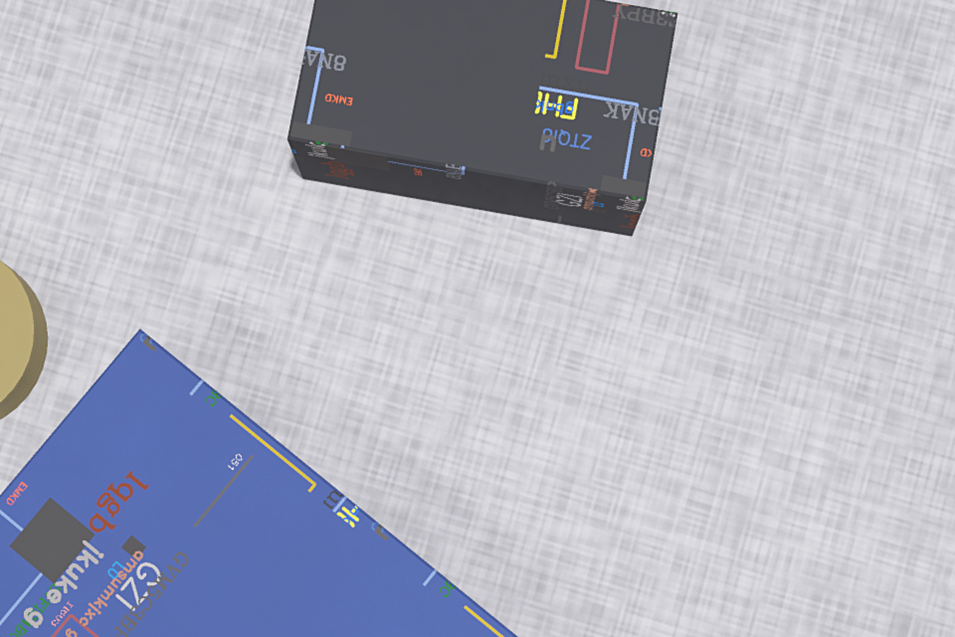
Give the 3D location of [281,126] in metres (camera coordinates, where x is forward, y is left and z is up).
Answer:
(0.600, 0.060, 0.058)

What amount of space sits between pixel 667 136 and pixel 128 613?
21.4 cm

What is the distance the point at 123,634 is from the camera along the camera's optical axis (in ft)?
1.77

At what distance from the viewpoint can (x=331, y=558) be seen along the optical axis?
1.778 feet

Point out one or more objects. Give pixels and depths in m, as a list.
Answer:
- box [487,104]: 0.547 m

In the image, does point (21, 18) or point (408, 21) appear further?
point (21, 18)

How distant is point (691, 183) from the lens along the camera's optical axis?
597 millimetres

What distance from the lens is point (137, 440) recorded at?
54.7cm

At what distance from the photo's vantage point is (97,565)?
0.54 metres

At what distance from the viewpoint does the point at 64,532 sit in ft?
1.78

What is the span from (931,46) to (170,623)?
286 mm

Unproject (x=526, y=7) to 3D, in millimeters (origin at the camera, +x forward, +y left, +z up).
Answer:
(552, -14, 87)

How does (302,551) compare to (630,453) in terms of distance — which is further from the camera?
(630,453)

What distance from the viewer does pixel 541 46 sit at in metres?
0.55

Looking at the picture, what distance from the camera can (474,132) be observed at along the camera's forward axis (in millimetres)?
546

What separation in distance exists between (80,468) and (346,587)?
3.20 inches

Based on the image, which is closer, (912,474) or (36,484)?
(36,484)

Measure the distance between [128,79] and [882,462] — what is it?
256 mm
